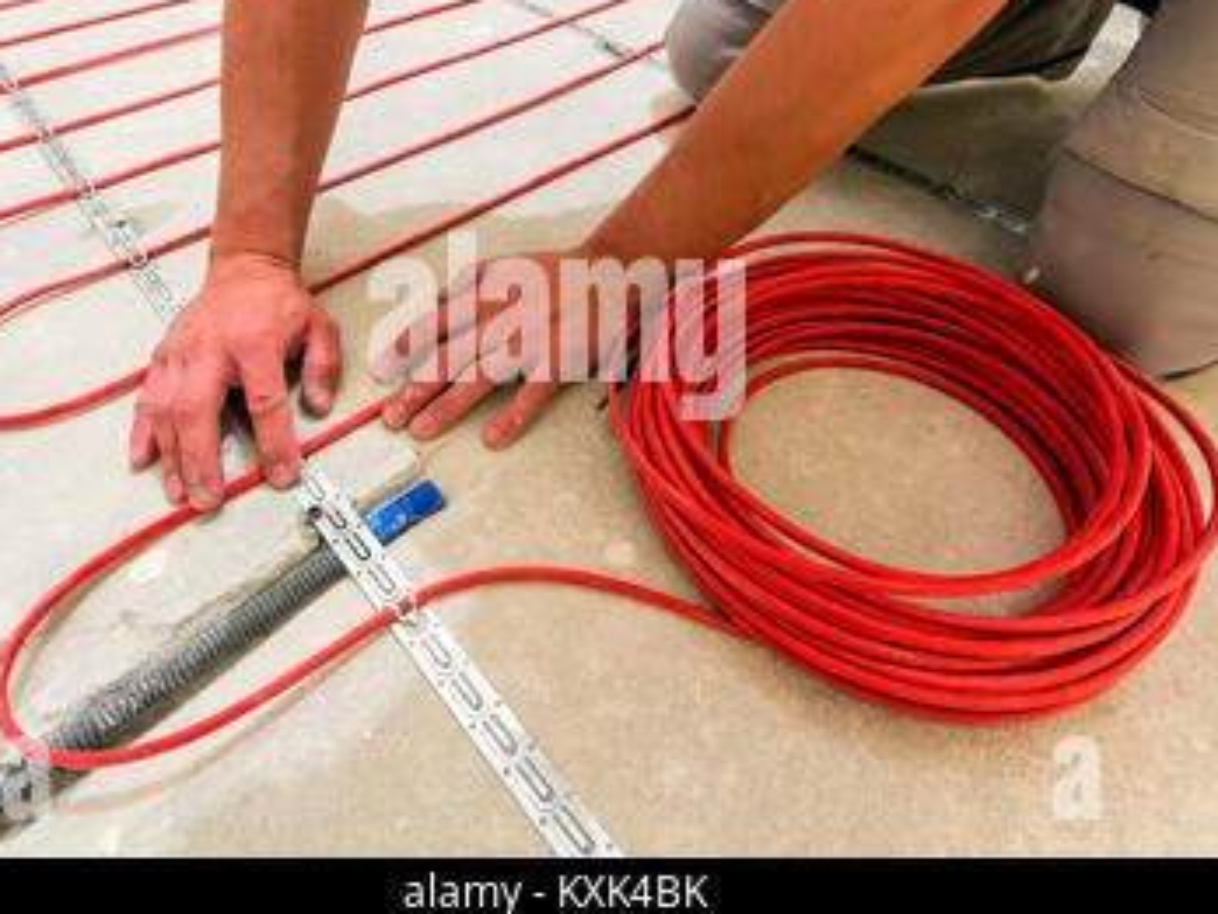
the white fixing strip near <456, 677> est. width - 0.026 m
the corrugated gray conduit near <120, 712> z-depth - 0.524 m
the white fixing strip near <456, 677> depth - 0.559 m
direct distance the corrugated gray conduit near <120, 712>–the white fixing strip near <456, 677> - 0.178 m
